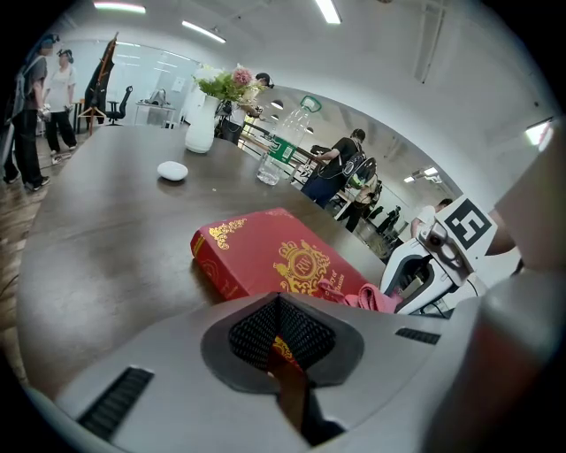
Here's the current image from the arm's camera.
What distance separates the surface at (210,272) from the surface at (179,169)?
about 25.0 centimetres
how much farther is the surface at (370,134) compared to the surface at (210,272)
about 336.9 centimetres
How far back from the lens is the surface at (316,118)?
about 396.4 centimetres
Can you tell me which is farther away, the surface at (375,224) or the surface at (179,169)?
the surface at (375,224)
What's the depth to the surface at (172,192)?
about 21.0 centimetres
